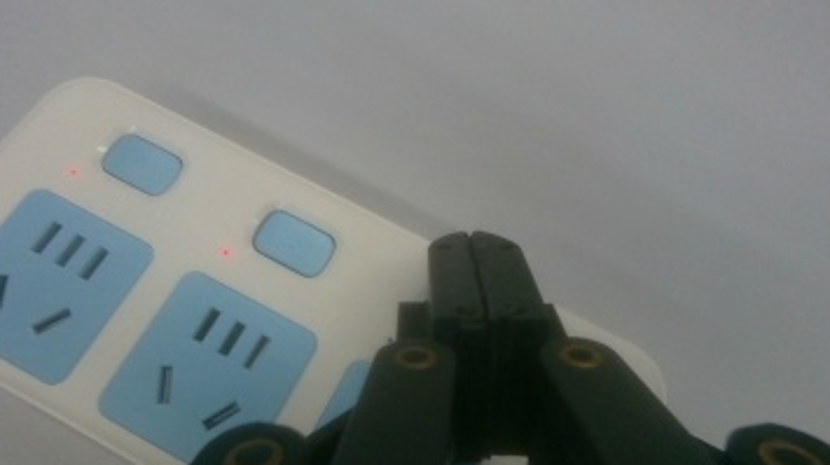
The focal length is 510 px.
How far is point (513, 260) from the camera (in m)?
0.10
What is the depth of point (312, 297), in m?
0.11
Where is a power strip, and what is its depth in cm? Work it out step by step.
Location: (169, 290)
Opposite edges: (89, 433), (235, 146)
Size in pixels = √((235 - 89)² + (433 - 146)²) = 322 px
Actual size ≈ 6.9 cm
Distance = focal length × actual size / size in pixels = 510 × 6.9 / 322 = 10.9 cm
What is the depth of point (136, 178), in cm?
12.0
